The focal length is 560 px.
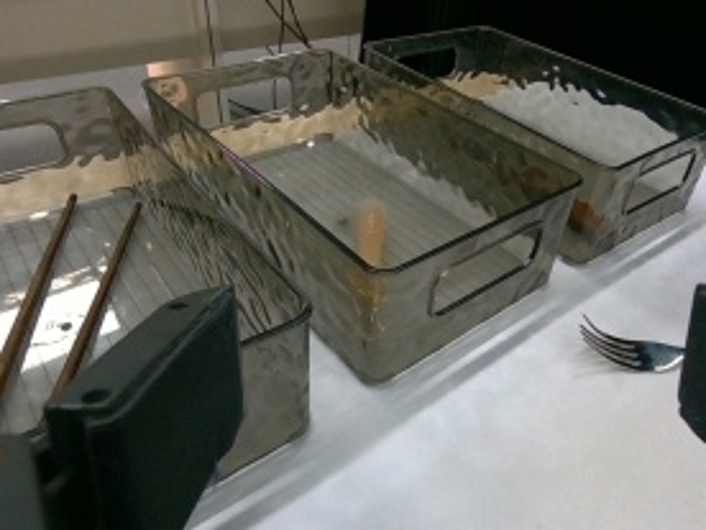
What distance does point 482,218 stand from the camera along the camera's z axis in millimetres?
385

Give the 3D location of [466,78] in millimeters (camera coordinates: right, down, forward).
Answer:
(119, -193, 567)

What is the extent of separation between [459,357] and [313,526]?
0.118m

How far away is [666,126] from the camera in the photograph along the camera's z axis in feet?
1.383

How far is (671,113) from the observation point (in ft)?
1.365

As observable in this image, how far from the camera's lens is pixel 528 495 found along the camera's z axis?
23.6 centimetres

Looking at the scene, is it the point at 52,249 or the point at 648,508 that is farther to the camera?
the point at 52,249

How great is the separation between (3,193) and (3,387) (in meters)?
0.162

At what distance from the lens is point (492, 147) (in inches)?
13.86

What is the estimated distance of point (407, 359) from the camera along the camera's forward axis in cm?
28.7

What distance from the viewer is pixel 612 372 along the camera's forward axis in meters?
0.291

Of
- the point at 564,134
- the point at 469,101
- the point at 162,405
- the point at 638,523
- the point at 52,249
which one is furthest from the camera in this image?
the point at 564,134

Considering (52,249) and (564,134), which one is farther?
(564,134)

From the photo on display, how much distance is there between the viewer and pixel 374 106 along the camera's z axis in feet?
1.461

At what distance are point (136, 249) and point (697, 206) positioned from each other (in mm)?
427

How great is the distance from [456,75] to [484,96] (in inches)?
1.73

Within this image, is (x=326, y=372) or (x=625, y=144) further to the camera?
(x=625, y=144)

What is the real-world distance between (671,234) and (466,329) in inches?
8.17

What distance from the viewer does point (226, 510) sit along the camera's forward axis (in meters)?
0.234

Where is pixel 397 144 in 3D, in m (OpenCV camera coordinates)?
(0.036, -0.095, 0.439)

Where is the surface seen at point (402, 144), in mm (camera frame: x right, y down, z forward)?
(40, -94, 432)

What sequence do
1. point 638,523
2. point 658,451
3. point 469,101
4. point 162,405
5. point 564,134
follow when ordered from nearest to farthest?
point 162,405 → point 638,523 → point 658,451 → point 469,101 → point 564,134

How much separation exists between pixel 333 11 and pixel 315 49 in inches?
48.21
